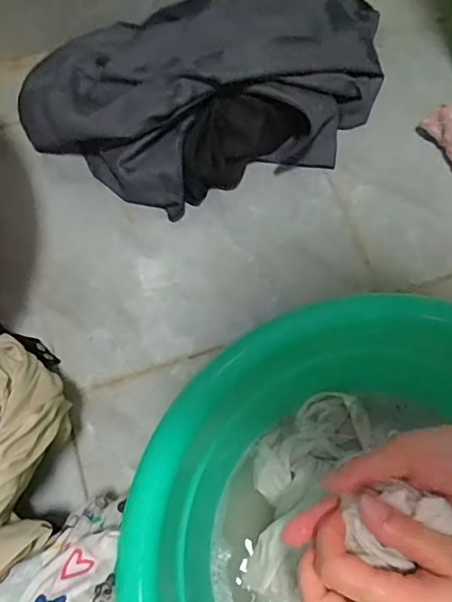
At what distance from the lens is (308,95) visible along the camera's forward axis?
0.537 meters

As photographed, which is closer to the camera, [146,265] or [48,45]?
[146,265]

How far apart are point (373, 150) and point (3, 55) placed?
0.417 meters

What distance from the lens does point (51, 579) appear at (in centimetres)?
29.9

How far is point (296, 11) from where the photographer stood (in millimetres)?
572

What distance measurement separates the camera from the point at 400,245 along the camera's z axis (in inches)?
20.49

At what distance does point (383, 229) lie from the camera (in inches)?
20.79

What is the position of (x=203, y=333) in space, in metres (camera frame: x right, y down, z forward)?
(-0.020, 0.031, 0.487)

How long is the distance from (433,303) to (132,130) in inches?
12.21

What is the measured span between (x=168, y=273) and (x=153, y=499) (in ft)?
0.744

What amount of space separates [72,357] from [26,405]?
13.0 centimetres

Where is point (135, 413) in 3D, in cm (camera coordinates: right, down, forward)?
(-7.7, 9.6, 45.5)

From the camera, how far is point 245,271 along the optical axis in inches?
19.90

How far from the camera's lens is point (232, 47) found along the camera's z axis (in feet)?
1.688

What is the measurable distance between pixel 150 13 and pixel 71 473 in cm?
48.9

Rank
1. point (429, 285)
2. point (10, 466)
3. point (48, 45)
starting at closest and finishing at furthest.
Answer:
point (10, 466) < point (429, 285) < point (48, 45)

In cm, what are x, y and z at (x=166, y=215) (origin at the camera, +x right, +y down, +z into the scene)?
(-5.7, -8.2, 53.7)

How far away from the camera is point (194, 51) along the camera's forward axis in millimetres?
511

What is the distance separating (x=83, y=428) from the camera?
454mm

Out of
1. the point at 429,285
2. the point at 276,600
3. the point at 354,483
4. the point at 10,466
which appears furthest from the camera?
the point at 429,285

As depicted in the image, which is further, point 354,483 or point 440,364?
point 440,364

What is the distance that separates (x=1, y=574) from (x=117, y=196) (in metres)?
0.355

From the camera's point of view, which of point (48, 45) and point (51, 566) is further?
point (48, 45)
